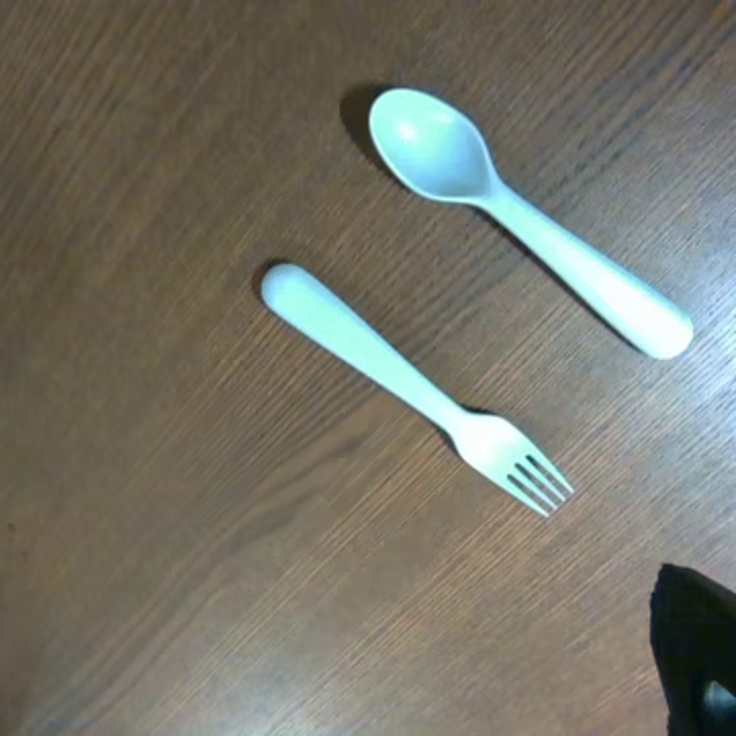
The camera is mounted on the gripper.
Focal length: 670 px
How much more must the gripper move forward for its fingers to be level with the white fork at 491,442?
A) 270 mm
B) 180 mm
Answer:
B) 180 mm
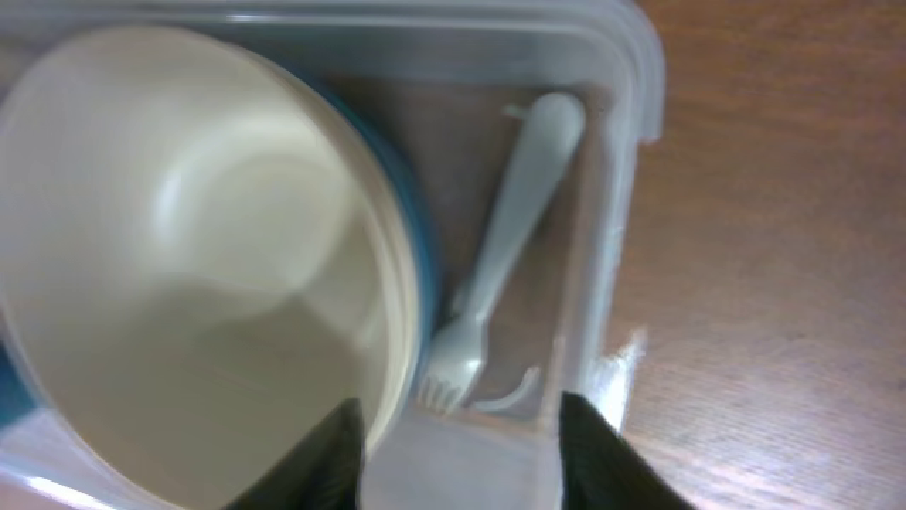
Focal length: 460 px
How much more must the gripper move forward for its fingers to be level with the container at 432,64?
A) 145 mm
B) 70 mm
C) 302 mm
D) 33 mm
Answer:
A) 145 mm
